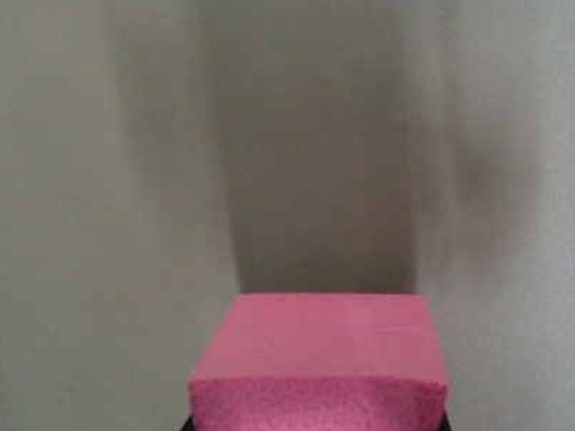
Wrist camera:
- How much farther into the scene does pixel (554, 155) lie than pixel (384, 417)?
- approx. 3.7 cm
- How much farther into the scene does pixel (490, 426) lie than pixel (286, 360)?
- approx. 6.0 cm
- How much farther into the scene does pixel (179, 423) lie than pixel (331, 270)?
- approx. 5.0 cm
